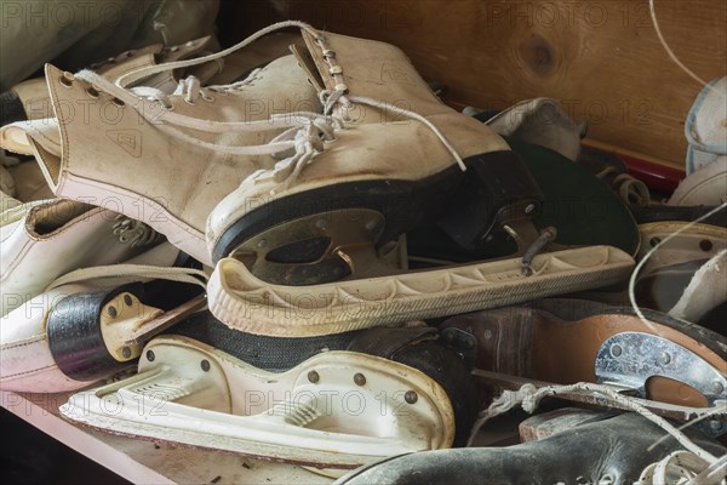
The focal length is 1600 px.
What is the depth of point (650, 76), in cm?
135.4
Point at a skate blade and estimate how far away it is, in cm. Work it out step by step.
Position in the image: (404, 294)
Endpoints: (211, 308), (633, 264)
Apparent size = √((633 − 211)² + (308 − 264)²) = 424 px
True size ≈ 28.0 cm
Distance from the camera = focal length × true size ÷ apparent size = 1600 × 28.0 ÷ 424 = 105.7 cm
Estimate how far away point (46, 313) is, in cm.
118.1
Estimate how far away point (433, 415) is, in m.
1.02
